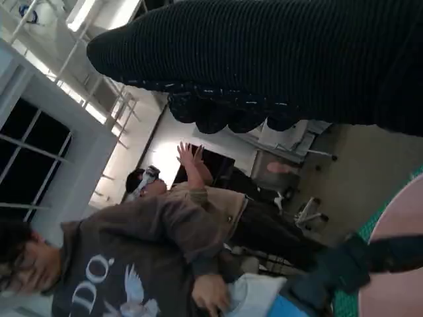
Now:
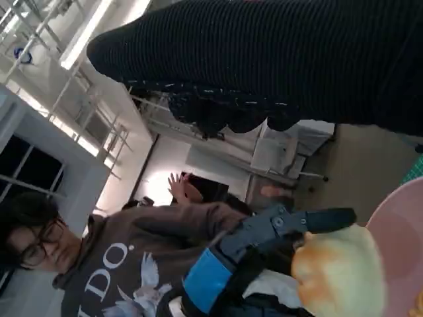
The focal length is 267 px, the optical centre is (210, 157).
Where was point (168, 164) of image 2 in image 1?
[176, 135]
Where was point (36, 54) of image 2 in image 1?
[41, 13]
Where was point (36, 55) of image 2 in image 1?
[41, 15]
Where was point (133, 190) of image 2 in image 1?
[140, 159]
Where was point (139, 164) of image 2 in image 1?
[146, 133]
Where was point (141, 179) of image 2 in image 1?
[148, 149]
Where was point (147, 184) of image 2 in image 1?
[154, 154]
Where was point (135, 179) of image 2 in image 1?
[142, 149]
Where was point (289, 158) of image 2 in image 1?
[299, 135]
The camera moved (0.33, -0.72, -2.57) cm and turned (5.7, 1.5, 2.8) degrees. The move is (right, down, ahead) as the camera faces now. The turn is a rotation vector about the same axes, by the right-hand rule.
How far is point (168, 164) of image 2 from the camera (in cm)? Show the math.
In image 1: (176, 135)
Lens distortion: small
Corrected for the turn = (176, 135) rotated by (-5.7, -1.5, -2.8) degrees = (169, 163)
Disparity in x = 169 - 168 = 1 px, too small to triangulate
Depth by eye ≈ 465.0 cm
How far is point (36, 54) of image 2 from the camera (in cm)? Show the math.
In image 1: (41, 13)
Lens distortion: small
Corrected for the turn = (41, 13) rotated by (-5.7, -1.5, -2.8) degrees = (33, 52)
Disparity in x = 33 - 36 = -3 px, too small to triangulate
Depth by eye ≈ 248.7 cm
